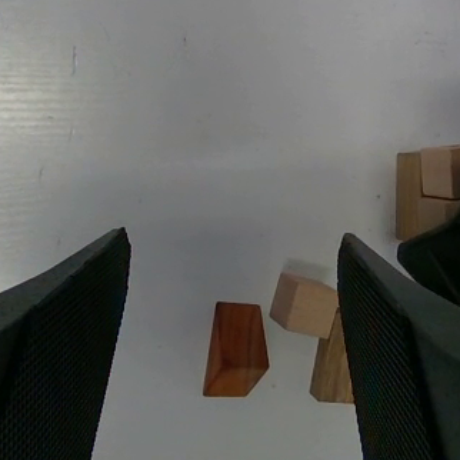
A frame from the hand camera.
Operator: If the reddish block at (236, 349) should be pushed toward the tower, do the fingers go on its right or left side in the camera image?
Robot: left
Operator: Suppose the tower was accidentally set down in the reddish block at (236, 349)'s spot. To return it, should it go left or right in this view?
Robot: right
